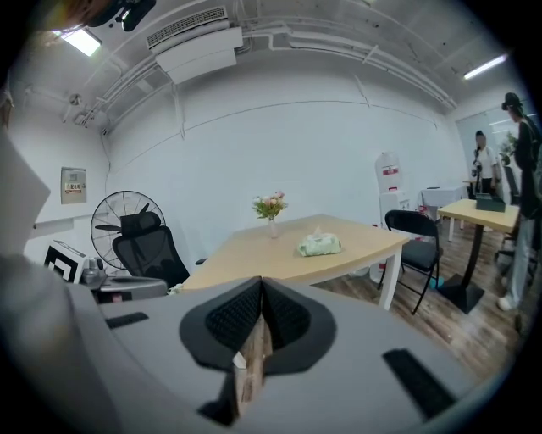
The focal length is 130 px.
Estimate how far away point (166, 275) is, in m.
0.780
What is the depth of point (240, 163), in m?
1.307
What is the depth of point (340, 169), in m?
1.298
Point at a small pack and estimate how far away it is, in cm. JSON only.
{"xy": [320, 246], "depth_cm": 46.4}
